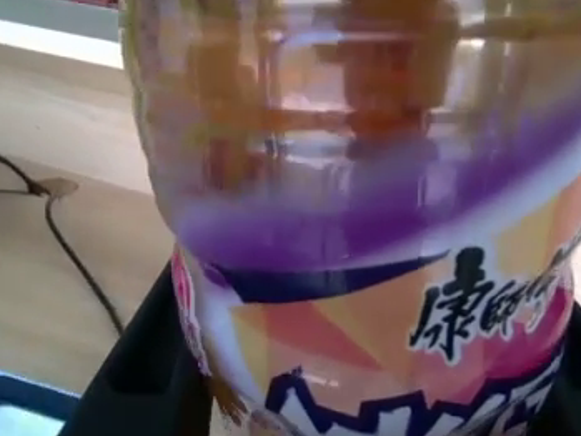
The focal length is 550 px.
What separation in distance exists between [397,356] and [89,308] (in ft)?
1.23

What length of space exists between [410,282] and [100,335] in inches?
13.91

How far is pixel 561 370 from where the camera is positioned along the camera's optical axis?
3.18 inches

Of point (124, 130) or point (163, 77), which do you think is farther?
point (124, 130)

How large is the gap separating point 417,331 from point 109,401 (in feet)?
0.14

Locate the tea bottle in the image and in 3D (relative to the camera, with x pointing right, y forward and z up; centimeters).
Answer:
(395,198), at (1.1, 5.8, 0.2)

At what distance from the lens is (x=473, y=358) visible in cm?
6.7

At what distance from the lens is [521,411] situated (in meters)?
0.07

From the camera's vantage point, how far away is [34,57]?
1.814 ft

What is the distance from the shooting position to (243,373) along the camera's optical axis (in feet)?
0.24

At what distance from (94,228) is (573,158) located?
48.5 centimetres

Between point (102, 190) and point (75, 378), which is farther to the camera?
point (102, 190)

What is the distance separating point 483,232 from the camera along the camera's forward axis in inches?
2.38

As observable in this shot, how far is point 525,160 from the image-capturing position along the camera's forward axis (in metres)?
0.06

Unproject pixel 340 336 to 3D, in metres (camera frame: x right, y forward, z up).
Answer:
(0.006, 0.065, -0.014)

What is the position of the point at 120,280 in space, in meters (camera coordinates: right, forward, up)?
(-0.136, 0.433, -0.050)

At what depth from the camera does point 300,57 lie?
54 mm

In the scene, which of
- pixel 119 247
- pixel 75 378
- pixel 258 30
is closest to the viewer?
pixel 258 30
